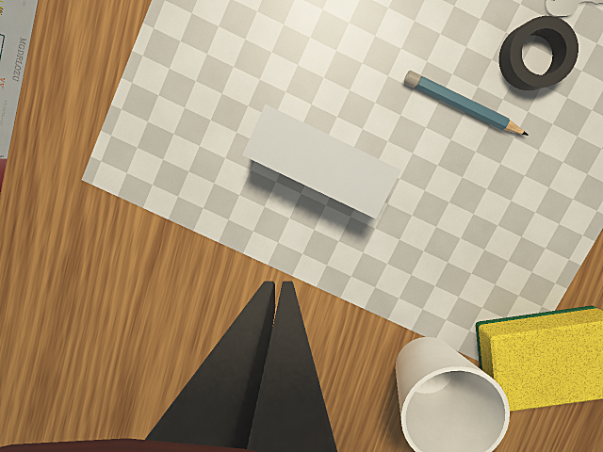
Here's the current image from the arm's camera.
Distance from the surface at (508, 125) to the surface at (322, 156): 0.15 meters
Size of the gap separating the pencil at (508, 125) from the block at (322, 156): 0.06 meters
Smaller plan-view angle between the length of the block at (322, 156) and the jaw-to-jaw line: 25°
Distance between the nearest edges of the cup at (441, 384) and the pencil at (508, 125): 0.17 meters
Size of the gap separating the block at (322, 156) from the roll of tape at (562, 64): 0.11 meters
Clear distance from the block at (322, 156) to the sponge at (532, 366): 0.13 meters
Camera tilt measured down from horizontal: 81°
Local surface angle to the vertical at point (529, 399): 90°
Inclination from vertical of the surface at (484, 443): 9°
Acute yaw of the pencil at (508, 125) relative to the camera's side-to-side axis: 25°
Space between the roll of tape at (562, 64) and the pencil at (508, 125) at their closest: 0.02 meters
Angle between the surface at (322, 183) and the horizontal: 0°
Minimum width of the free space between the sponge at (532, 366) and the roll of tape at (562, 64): 0.18 meters
